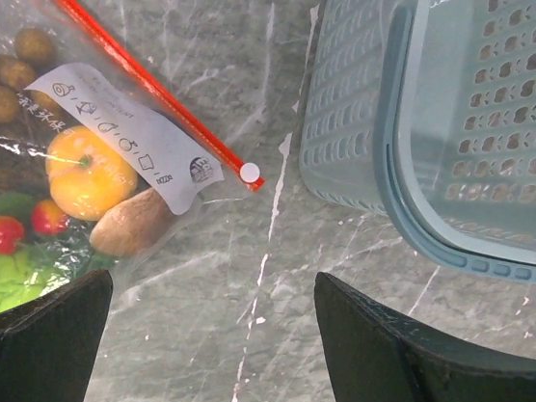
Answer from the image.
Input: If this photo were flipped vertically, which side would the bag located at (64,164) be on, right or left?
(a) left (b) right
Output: a
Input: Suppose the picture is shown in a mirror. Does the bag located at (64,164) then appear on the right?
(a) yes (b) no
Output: a
